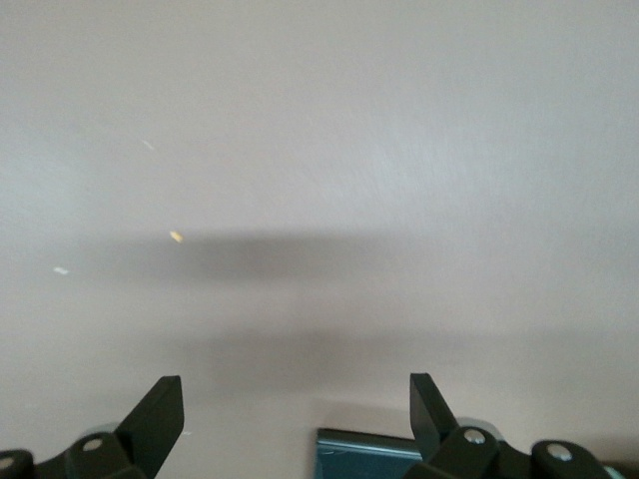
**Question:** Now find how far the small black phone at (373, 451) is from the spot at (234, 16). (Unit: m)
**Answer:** 0.286

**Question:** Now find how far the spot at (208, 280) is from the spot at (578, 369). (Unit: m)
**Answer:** 0.242

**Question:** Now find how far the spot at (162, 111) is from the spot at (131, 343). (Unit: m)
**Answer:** 0.154

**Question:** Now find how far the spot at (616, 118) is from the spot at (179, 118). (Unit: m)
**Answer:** 0.266

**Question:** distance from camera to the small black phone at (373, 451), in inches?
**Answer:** 9.6

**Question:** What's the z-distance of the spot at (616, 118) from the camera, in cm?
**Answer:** 22.7

